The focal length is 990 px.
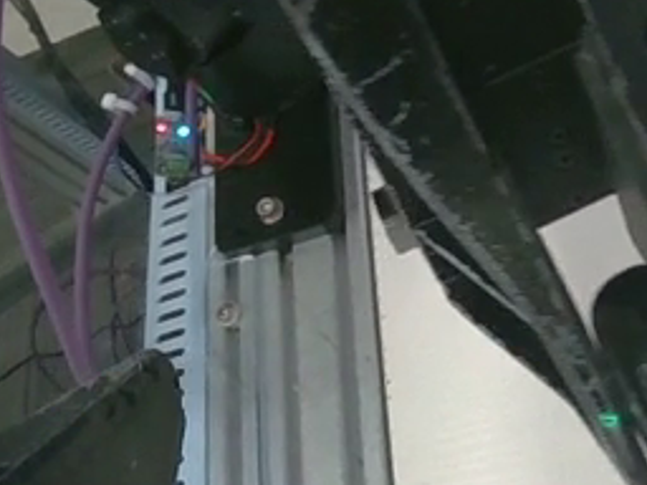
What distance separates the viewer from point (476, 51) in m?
0.20

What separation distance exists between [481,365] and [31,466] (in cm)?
33.2

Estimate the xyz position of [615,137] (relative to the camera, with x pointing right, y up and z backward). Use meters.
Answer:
(0.057, 0.021, -0.188)

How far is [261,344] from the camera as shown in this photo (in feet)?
1.58

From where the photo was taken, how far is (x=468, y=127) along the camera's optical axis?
0.612ft

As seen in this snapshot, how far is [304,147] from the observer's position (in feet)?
1.66

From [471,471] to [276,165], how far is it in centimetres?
19.2

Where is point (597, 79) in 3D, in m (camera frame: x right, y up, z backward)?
(0.053, 0.032, -0.186)

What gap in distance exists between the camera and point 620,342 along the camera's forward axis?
0.591 ft

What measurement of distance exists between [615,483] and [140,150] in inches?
13.34

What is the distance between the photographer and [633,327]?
0.18 meters

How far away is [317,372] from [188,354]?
76 millimetres

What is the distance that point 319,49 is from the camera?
183 millimetres

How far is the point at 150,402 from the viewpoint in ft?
0.45

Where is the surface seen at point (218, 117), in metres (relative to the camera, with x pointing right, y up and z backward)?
(-0.055, 0.067, -0.543)

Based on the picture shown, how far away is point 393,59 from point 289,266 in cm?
31.5

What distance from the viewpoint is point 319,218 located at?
1.586 feet
